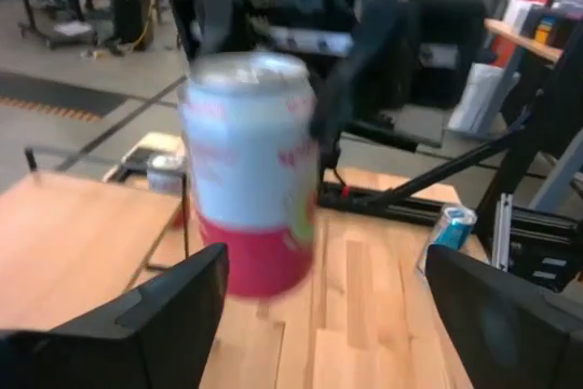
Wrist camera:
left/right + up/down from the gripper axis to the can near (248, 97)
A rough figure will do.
It's 3 centimeters left and 5 centimeters up.
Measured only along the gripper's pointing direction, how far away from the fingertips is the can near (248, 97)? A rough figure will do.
Close to 5 centimeters.
